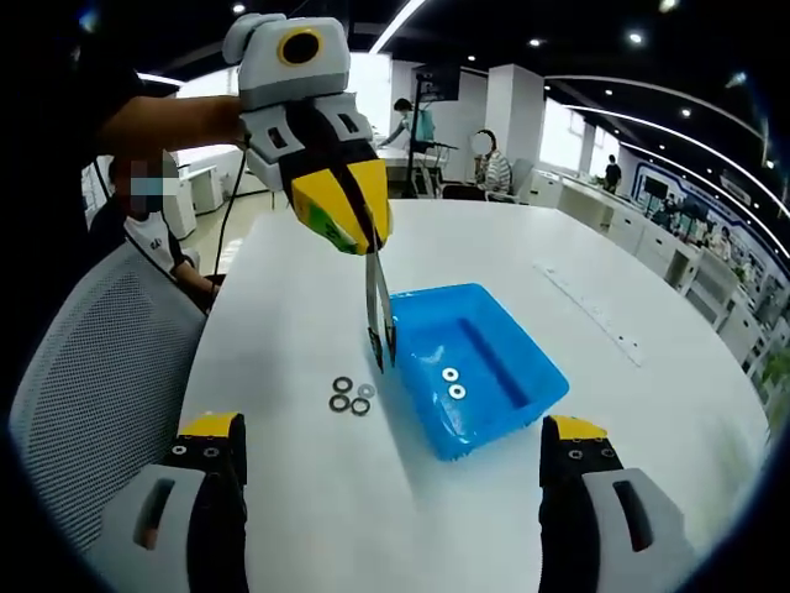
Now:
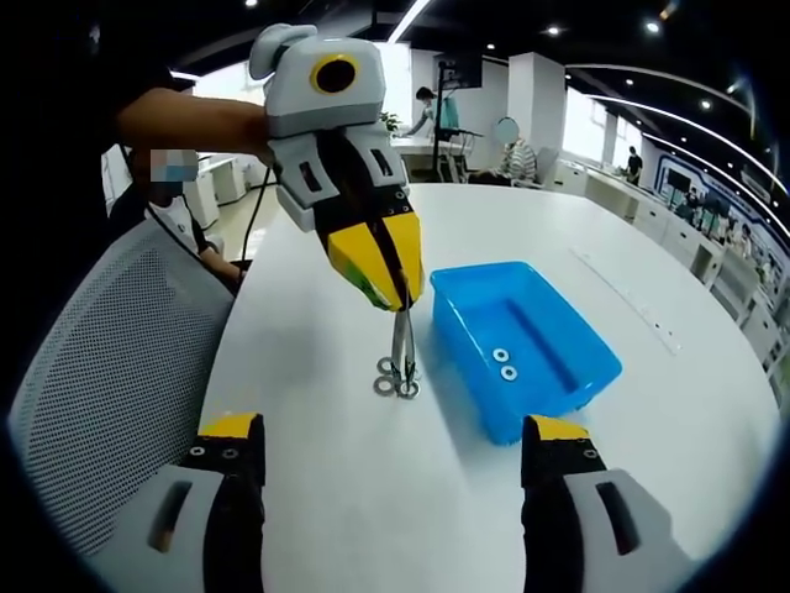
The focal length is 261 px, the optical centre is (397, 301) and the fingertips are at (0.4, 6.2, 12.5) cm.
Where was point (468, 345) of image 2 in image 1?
[417, 366]
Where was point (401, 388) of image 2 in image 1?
[355, 405]
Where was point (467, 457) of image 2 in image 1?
[414, 473]
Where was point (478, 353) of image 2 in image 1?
[427, 374]
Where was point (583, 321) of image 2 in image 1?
[531, 342]
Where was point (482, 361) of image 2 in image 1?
[430, 381]
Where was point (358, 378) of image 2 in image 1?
[316, 396]
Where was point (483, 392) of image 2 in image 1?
[429, 411]
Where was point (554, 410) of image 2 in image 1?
[504, 427]
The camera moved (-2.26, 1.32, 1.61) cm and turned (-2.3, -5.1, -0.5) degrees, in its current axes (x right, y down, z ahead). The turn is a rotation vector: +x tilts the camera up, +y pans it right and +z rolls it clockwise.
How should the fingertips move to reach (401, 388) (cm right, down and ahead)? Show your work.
Same point in image 1: (355, 405)
Lens distortion: too large to triangulate
Depth ≈ 20.7 cm
Right of the camera ≈ 0.4 cm
Down from the camera ≈ 7.2 cm
From the fingertips = (right, down, depth) − fingertips = (0.4, 7.2, 20.7) − (0.4, 6.2, 12.5) = (0.0, 1.0, 8.2) cm
Is that point where the fingertips would close? no
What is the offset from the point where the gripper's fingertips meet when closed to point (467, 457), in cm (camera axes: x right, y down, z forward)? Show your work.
Same point in image 1: (414, 473)
Lens distortion: too large to triangulate
Depth ≈ 15.8 cm
Right of the camera ≈ 5.0 cm
Down from the camera ≈ 11.2 cm
From the fingertips = (right, down, depth) − fingertips = (5.0, 11.2, 15.8) − (0.4, 6.2, 12.5) = (4.6, 5.0, 3.3) cm
Is that point where the fingertips would close? no
